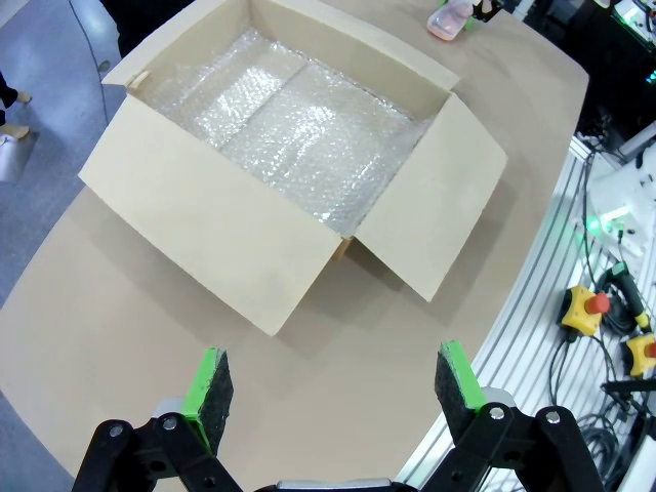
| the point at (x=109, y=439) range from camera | 8.2cm. |
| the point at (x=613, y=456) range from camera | 54.7cm. |
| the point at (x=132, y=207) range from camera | 40.0cm. |
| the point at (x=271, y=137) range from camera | 51.3cm. |
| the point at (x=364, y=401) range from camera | 44.1cm. |
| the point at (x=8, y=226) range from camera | 126.0cm. |
